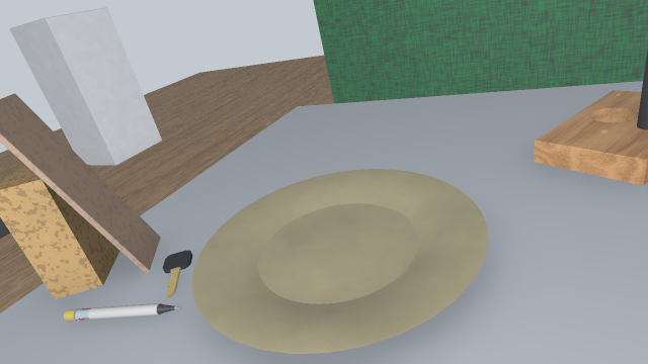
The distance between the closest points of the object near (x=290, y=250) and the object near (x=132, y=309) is 15 mm.
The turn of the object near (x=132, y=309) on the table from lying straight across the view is 7 deg.
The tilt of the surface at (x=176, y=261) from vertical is 89 deg.
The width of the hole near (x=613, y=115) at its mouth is 36 mm.
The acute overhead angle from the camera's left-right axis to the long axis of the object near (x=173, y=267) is 79 deg.
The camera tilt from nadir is 64 deg.
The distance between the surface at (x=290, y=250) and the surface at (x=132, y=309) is 112 mm.
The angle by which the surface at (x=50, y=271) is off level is 90 deg.
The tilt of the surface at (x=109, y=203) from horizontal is 71 deg.
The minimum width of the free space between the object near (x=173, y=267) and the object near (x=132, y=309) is 10 mm.
